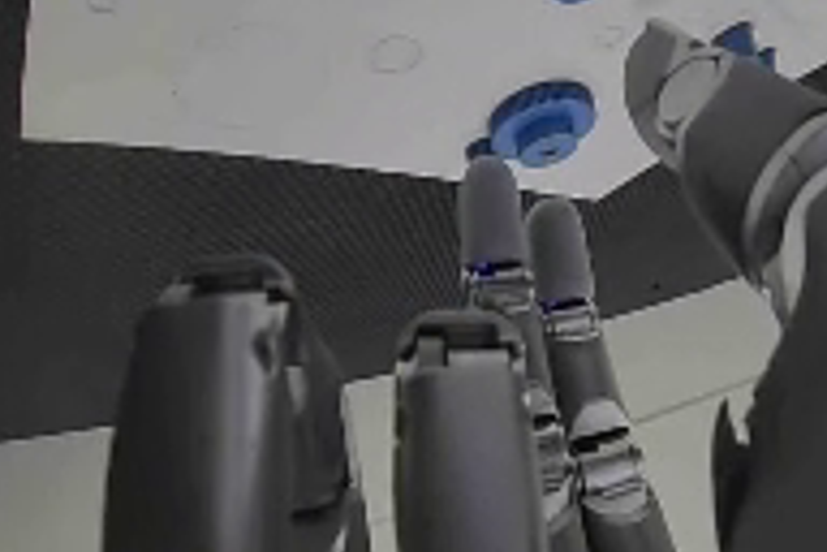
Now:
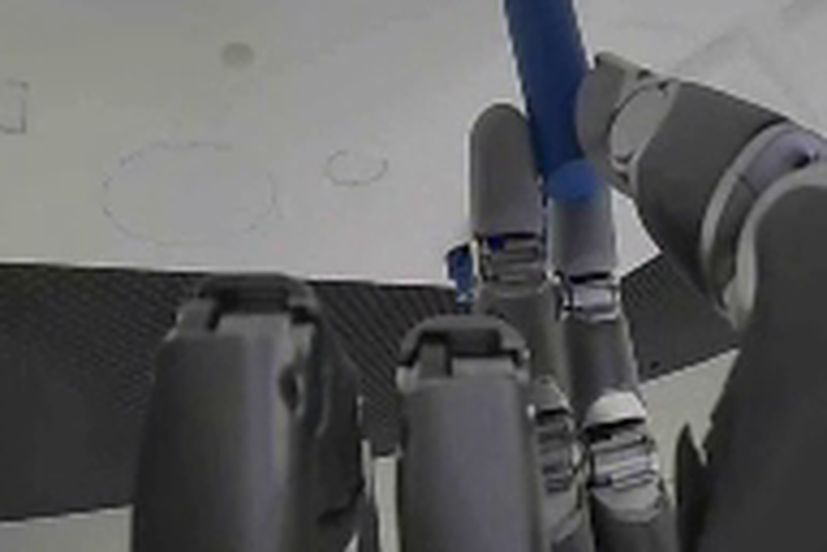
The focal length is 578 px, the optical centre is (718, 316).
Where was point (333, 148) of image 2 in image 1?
[378, 35]
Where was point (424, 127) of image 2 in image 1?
[456, 18]
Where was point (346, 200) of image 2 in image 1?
[384, 86]
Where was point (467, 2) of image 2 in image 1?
out of view
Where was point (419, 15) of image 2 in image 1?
out of view
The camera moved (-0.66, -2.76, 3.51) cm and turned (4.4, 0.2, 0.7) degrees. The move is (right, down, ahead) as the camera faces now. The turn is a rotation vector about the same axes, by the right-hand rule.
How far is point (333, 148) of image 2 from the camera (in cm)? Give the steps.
Match in image 1: (378, 35)
Lens distortion: too large to triangulate
Depth: about 17.2 cm
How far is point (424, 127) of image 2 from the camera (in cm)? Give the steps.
Match in image 1: (456, 18)
Lens distortion: too large to triangulate
Depth: about 18.4 cm
